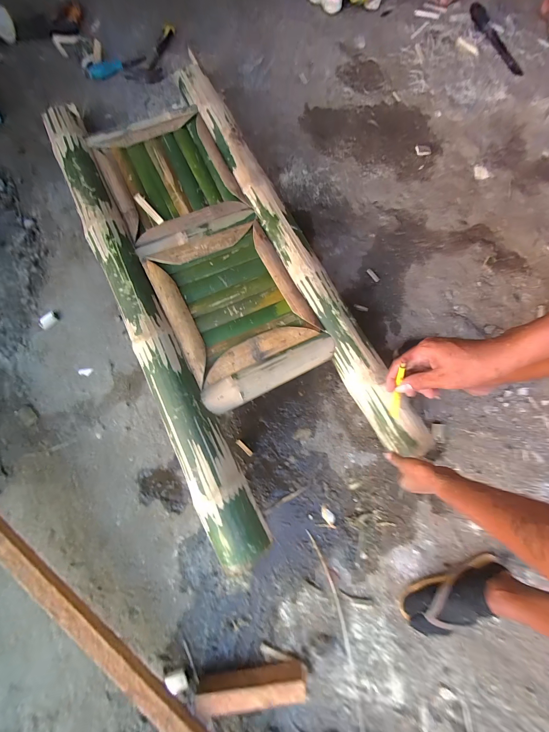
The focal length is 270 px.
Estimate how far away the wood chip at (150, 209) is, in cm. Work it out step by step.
Edge pixels: (135, 194), (161, 223)
Physical size ≈ 10.3 cm
Apparent size = √((161 - 135)² + (223 - 194)²) = 39 px
Depth = focal length × physical size / apparent size = 270 × 10.3 / 39 = 71.3 cm
